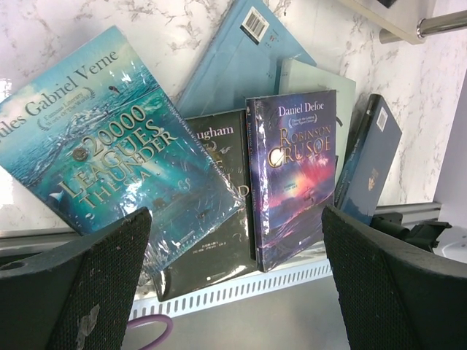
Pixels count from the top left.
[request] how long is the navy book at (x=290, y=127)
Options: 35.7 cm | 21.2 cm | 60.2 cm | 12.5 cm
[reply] 21.2 cm
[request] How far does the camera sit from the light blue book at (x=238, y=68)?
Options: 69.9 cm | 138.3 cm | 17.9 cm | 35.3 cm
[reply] 35.3 cm
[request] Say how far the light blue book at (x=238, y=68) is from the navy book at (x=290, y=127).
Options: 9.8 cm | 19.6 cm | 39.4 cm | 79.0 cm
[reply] 9.8 cm
